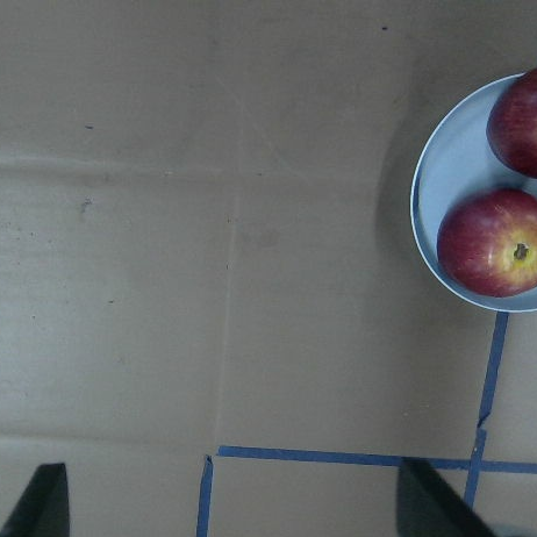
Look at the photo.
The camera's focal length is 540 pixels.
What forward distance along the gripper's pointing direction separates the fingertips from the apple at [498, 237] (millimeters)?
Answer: 224
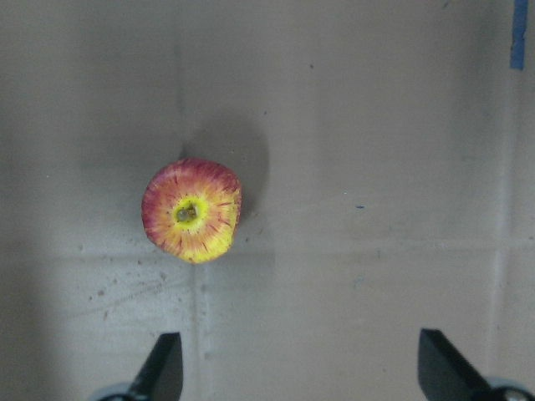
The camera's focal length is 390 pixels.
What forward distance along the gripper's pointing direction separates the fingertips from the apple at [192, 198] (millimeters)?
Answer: 87
